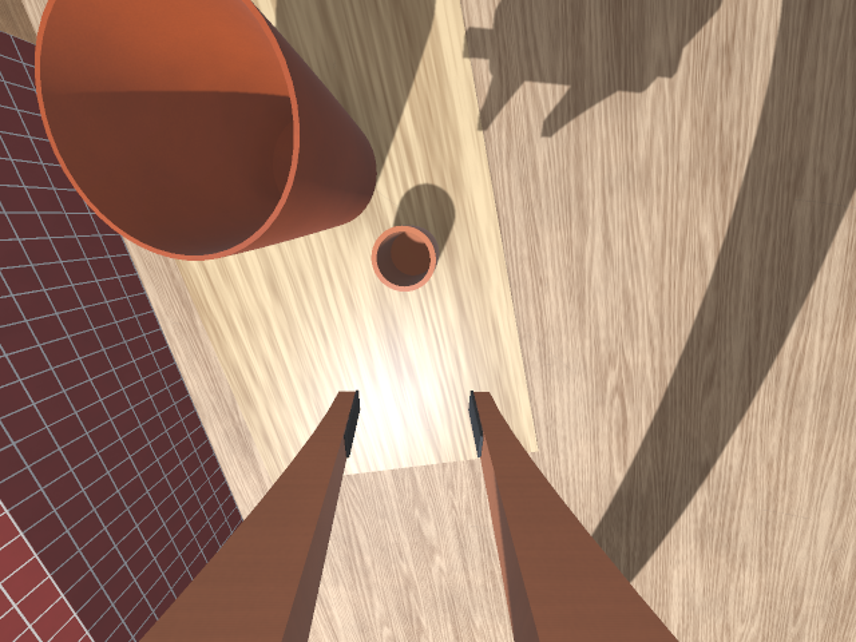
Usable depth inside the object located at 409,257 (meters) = 0.038
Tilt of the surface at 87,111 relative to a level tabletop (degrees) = 87
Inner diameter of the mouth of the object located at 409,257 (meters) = 0.035
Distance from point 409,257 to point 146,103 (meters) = 0.158
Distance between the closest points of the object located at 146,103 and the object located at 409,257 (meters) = 0.023
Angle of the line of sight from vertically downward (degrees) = 18
